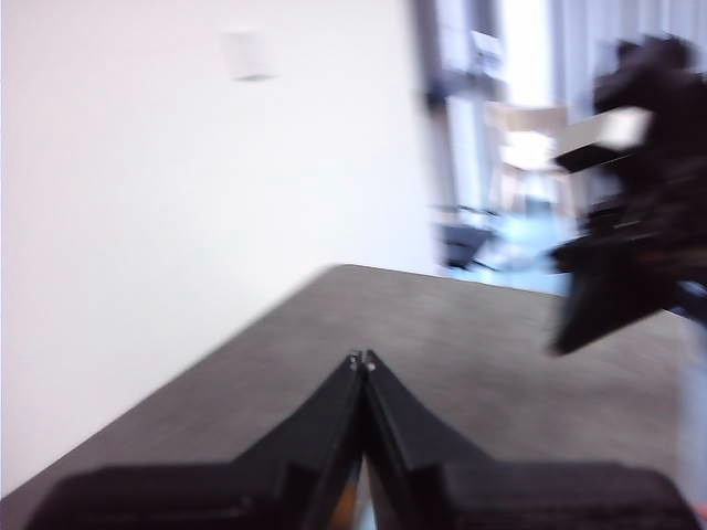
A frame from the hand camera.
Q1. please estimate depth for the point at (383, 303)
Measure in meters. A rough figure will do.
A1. Approximately 1.05 meters

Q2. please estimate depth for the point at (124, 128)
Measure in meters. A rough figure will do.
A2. Approximately 0.78 meters

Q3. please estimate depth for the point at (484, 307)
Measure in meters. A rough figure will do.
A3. Approximately 0.98 meters

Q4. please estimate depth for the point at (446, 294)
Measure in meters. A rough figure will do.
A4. Approximately 1.05 meters

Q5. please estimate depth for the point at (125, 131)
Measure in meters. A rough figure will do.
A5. Approximately 0.79 meters

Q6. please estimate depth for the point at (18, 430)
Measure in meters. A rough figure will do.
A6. Approximately 0.70 meters

